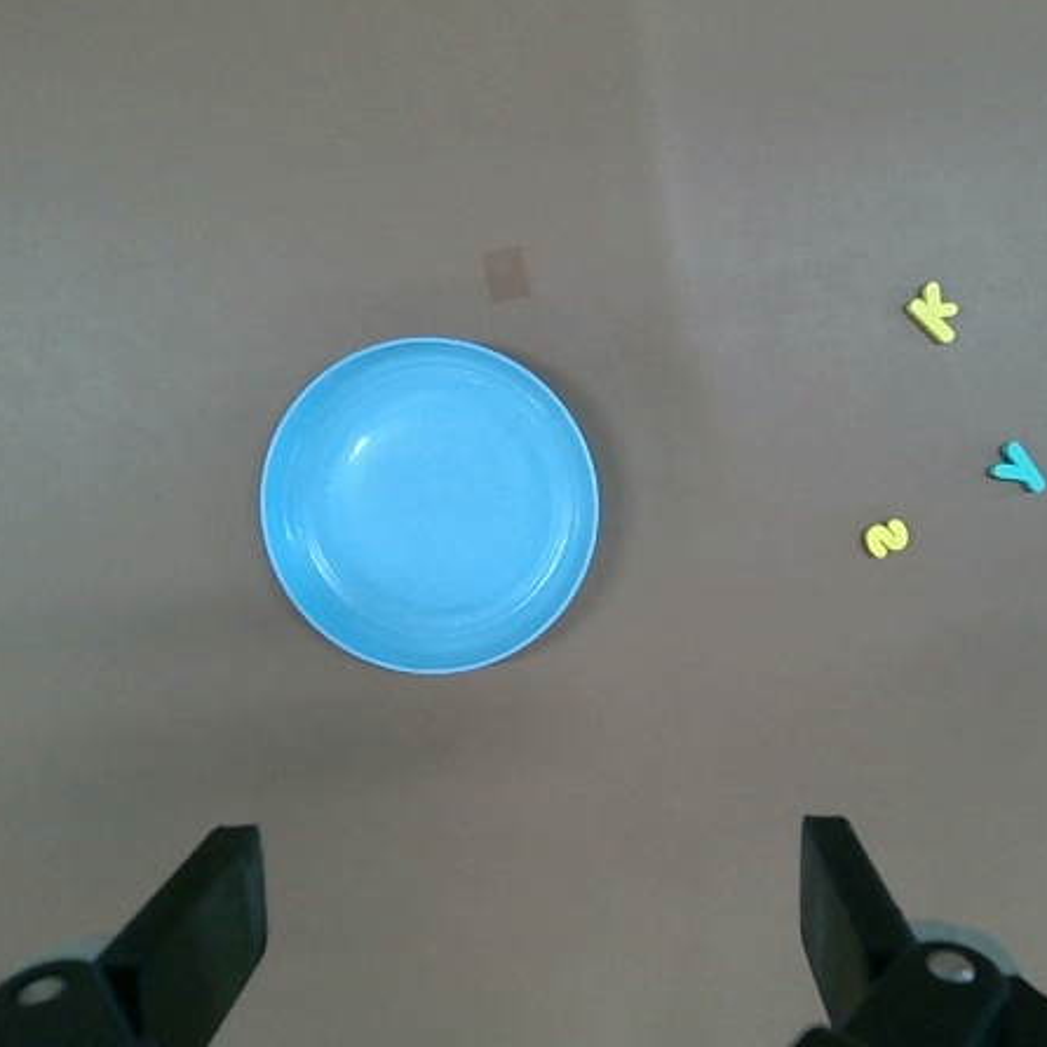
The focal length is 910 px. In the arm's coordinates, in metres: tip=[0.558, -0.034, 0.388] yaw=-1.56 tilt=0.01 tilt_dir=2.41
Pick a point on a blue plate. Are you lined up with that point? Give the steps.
Blue plate: at (428, 470)
Spot straight below the gripper: (582, 538)
Offset right in the image ≈ -0.093 m
Offset up in the image ≈ 0.041 m
Image right, in the arm's axes = (cos(yaw), sin(yaw)) = (cos(-1.56), sin(-1.56)) = (0.011, -1.000)
Image up, in the arm's axes = (-sin(yaw), cos(yaw)) = (1.000, 0.011)
Move = offset right × image right + offset up × image up = -0.093 × (0.011, -1.000) + 0.041 × (1.000, 0.011) = (0.040, 0.093) m
New position = tip + move = (0.558, -0.034) + (0.040, 0.093) = (0.598, 0.059) m
Distance to move = √(0.040² + 0.093²) = 0.101 m
Lined up (within 0.02 m)? 0.101 ≥ 0.02, so no
